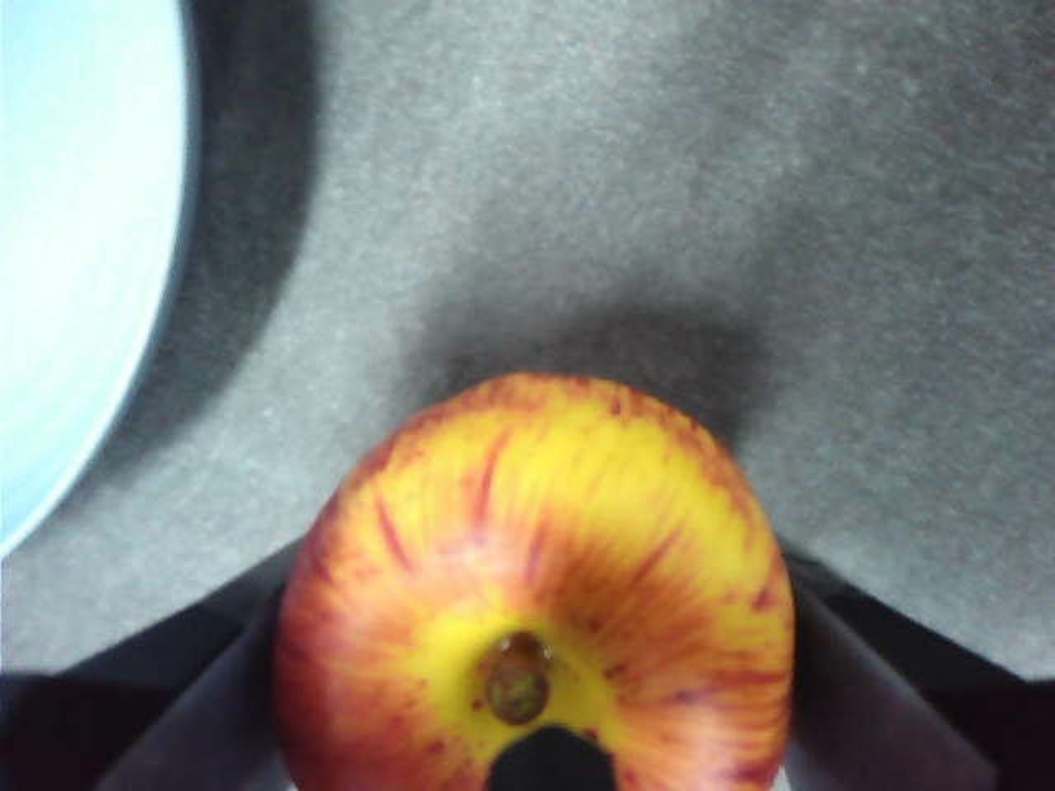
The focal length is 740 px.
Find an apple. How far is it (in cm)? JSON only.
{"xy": [551, 552], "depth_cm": 8.1}
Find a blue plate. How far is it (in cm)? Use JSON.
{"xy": [96, 73], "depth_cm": 12.9}
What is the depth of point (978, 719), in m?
0.071
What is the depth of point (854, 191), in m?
0.133
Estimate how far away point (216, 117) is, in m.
0.135
